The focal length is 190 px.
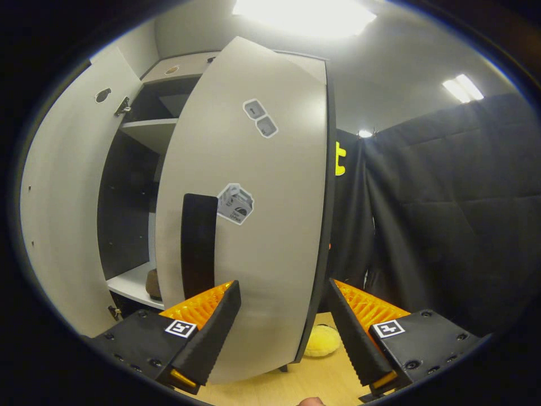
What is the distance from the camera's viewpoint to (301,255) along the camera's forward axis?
0.879 feet

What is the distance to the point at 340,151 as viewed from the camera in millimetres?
1172

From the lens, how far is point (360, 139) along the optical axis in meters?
1.221

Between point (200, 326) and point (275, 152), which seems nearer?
point (200, 326)

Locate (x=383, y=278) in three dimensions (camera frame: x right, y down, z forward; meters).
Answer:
(0.666, 0.511, 0.828)

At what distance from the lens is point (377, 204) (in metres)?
0.997

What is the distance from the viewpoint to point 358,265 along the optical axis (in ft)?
3.205

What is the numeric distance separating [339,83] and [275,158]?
125.5 centimetres

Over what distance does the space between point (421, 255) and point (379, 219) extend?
1.290ft

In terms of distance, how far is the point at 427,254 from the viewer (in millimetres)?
587

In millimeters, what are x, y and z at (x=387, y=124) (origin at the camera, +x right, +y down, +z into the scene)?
(881, -692, 1035)

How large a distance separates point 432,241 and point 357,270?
536 mm

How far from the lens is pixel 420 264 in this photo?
0.612 meters

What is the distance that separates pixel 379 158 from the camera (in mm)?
1025

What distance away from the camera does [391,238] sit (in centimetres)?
84.0

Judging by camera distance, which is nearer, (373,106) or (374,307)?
(374,307)

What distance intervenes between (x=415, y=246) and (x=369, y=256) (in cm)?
33.6

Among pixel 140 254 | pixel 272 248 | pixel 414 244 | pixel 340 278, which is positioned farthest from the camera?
pixel 340 278

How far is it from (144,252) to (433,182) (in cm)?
130.9

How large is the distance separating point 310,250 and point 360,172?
3.644 feet

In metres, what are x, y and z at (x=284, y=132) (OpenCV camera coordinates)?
(0.020, -0.125, 0.260)

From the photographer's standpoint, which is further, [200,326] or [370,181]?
[370,181]

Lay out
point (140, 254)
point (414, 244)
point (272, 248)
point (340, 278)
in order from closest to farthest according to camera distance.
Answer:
point (272, 248)
point (140, 254)
point (414, 244)
point (340, 278)
